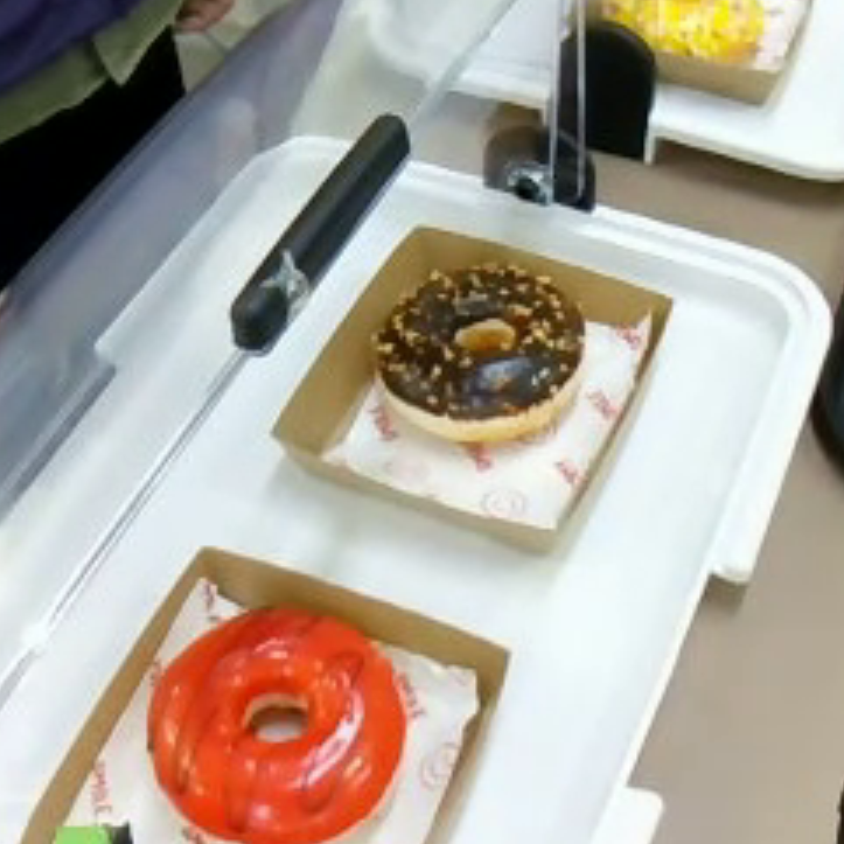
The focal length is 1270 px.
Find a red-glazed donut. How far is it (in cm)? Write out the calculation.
Location: (264, 793)
Edges: (152, 730), (404, 730)
Apparent size = 404 − 152 = 252 px
Actual size ≈ 8.9 cm
Depth = focal length × actual size / apparent size = 1270 × 8.9 / 252 = 44.9 cm
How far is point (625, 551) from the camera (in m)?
0.51
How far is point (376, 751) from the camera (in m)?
0.43
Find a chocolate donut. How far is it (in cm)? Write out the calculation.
Location: (481, 348)
Edges: (376, 353), (583, 353)
Apparent size = 583 − 376 = 207 px
Actual size ≈ 9.0 cm
Depth = focal length × actual size / apparent size = 1270 × 9.0 / 207 = 55.2 cm
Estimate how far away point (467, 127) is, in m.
0.68
